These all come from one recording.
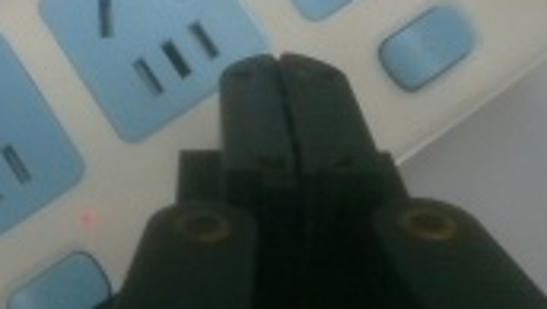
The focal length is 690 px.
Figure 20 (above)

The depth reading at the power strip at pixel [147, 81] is 13.1 cm.
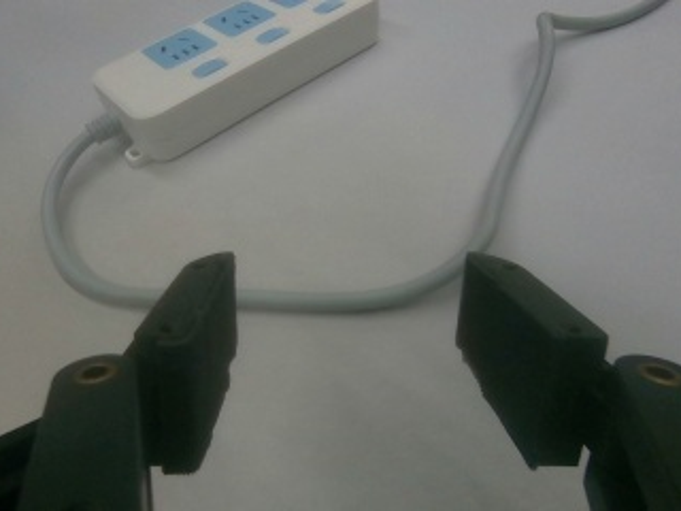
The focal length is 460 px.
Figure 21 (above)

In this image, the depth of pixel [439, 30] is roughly 30.3 cm.
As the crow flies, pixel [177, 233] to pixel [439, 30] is 21.5 cm.
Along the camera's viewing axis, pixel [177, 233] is 21.0 cm out.
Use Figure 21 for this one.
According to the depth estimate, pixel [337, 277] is 19.0 cm from the camera.
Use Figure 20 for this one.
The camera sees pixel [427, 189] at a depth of 16.7 cm.
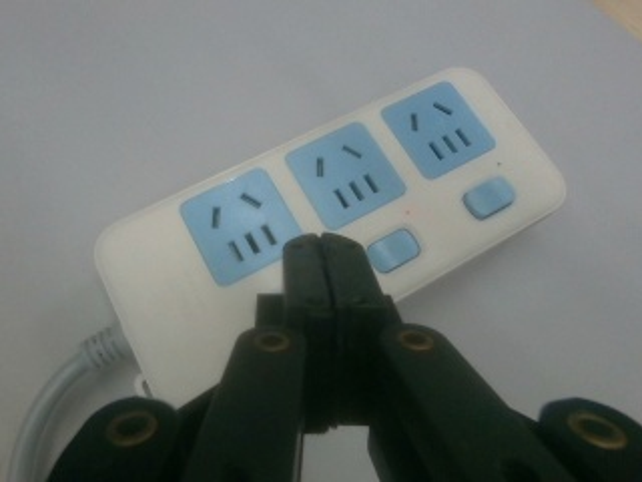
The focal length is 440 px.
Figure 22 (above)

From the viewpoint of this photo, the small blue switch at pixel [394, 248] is 15.5 cm away.
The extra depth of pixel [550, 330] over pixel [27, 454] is 4.9 cm.
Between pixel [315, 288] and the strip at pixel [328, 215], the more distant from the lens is the strip at pixel [328, 215].
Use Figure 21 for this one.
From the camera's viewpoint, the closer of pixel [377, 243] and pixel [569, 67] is pixel [377, 243].
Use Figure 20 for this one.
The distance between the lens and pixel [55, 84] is 12.8 cm.
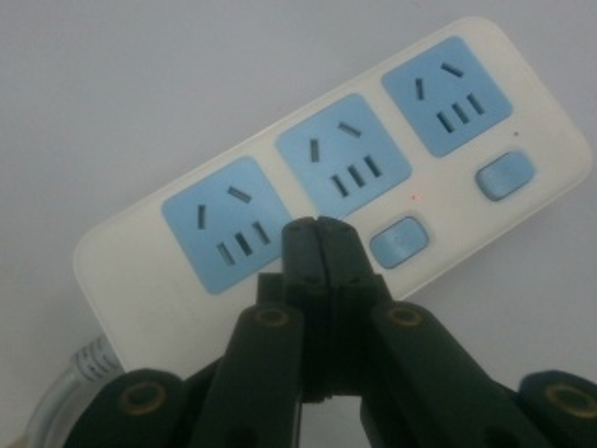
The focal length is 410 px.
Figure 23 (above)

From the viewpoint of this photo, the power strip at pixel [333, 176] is 13.2 cm away.
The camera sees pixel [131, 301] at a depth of 12.2 cm.
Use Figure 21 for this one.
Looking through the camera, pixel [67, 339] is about 17.8 cm away.
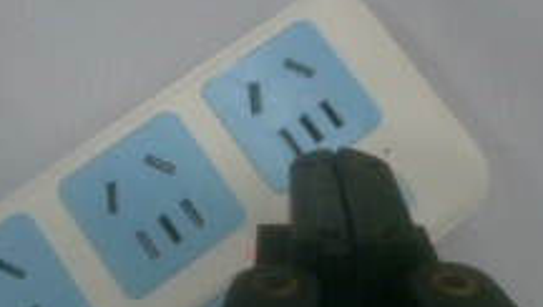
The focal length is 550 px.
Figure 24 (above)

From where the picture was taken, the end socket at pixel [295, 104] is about 13.8 cm away.
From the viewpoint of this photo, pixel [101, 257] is 13.0 cm away.
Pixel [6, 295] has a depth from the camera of 12.8 cm.
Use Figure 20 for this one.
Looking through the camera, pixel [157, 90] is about 13.1 cm away.
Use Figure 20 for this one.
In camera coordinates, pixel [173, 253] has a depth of 6.9 cm.
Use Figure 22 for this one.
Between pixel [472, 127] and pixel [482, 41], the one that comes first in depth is pixel [472, 127].
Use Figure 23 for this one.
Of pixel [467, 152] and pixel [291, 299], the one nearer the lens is pixel [291, 299].
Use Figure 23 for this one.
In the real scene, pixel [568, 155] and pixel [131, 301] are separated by 14.9 cm, point to point.
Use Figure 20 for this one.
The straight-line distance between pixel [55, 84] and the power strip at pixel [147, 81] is 1.7 cm.
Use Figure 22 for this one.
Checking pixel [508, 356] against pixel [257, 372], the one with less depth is pixel [257, 372].
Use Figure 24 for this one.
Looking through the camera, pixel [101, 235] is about 13.1 cm away.
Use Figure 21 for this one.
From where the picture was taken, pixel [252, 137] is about 24.8 cm away.
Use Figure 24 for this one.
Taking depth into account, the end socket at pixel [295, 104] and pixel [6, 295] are 8.2 cm apart.
